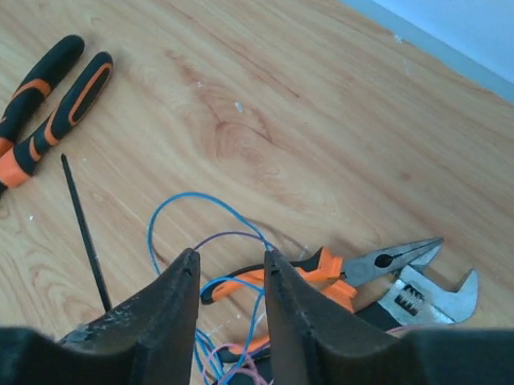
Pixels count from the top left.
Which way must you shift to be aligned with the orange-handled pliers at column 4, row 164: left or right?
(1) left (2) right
(1) left
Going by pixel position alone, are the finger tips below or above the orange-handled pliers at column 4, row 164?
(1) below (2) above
(1) below
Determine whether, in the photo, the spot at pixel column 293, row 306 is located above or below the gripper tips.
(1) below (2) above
(1) below
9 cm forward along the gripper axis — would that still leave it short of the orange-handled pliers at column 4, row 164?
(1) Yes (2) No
(1) Yes
